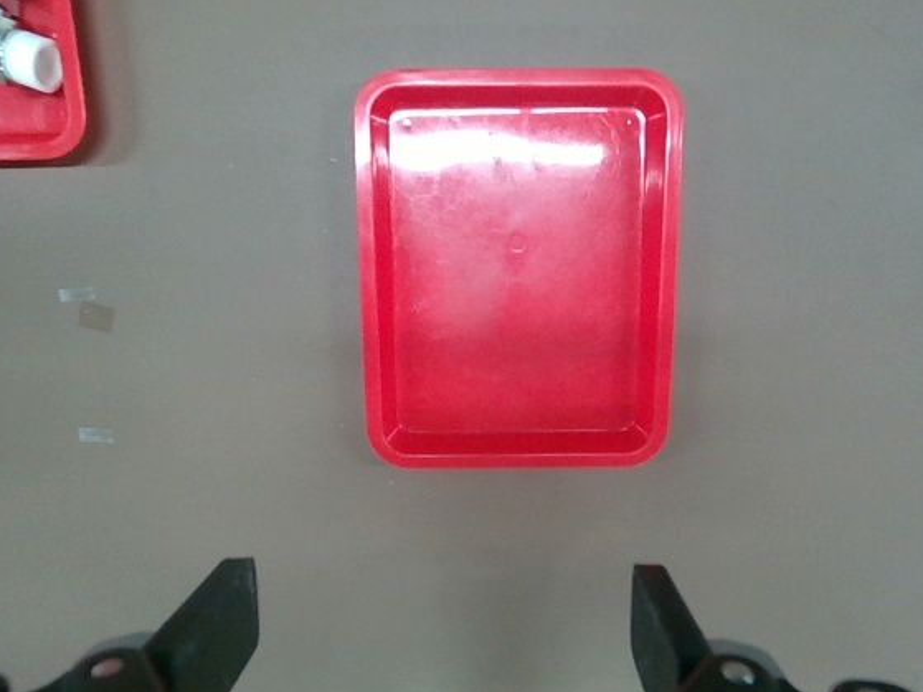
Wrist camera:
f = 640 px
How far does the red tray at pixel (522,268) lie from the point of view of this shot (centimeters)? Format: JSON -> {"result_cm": 56.3}
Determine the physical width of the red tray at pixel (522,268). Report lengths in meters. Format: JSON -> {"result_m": 0.265}
